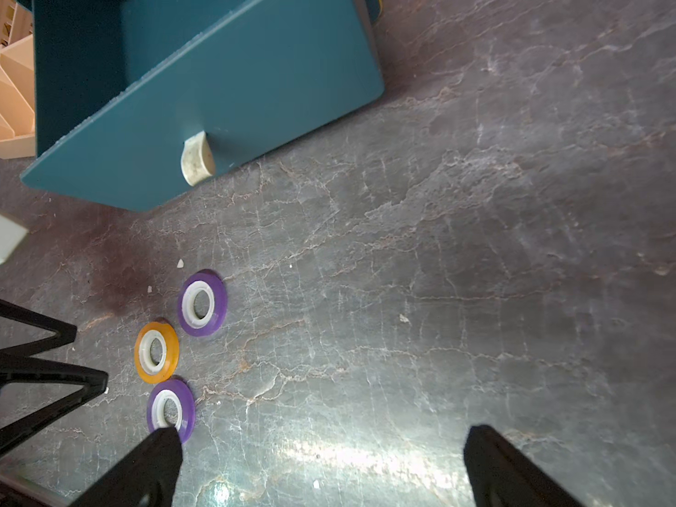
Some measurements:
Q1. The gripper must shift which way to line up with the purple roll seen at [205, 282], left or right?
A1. left

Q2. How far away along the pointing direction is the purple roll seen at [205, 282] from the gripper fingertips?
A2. 18.1 cm

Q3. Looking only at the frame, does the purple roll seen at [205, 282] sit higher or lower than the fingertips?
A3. higher

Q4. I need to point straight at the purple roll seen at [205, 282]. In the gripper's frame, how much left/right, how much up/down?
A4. left 10.3 cm; down 4.5 cm

